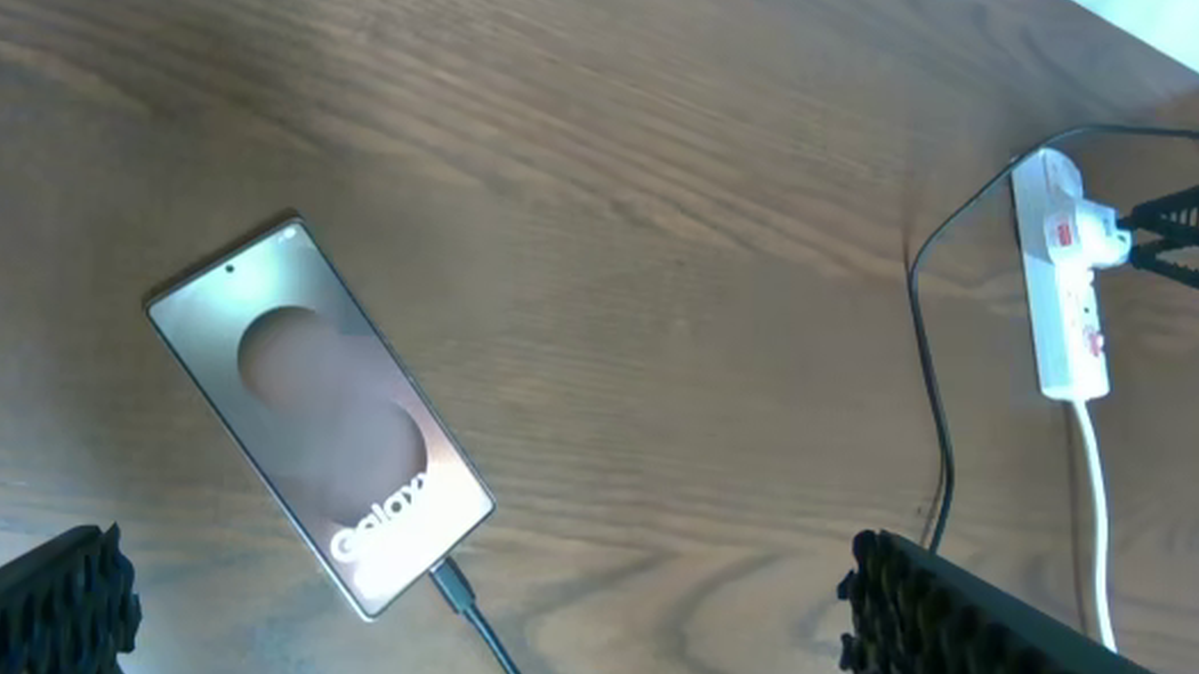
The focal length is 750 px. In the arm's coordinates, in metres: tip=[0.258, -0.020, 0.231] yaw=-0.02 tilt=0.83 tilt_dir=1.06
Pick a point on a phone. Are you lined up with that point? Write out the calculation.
Phone: at (266, 330)
Going straight down, the gripper lands at: (231, 518)
Offset right in the picture ≈ 0.006 m
Offset up in the picture ≈ 0.078 m
Picture right, in the arm's axes = (cos(yaw), sin(yaw)) = (cos(-0.02), sin(-0.02)) = (1.000, -0.020)
Picture up, in the arm's axes = (-sin(yaw), cos(yaw)) = (0.020, 1.000)
Move = offset right × picture right + offset up × picture up = 0.006 × (1.000, -0.020) + 0.078 × (0.020, 1.000) = (0.008, 0.078) m
Goal = tip + move = (0.258, -0.020) + (0.008, 0.078) = (0.266, 0.058) m
Distance to move = √(0.008² + 0.078²) = 0.078 m
Lined up (within 0.02 m)? 0.078 ≥ 0.02, so no
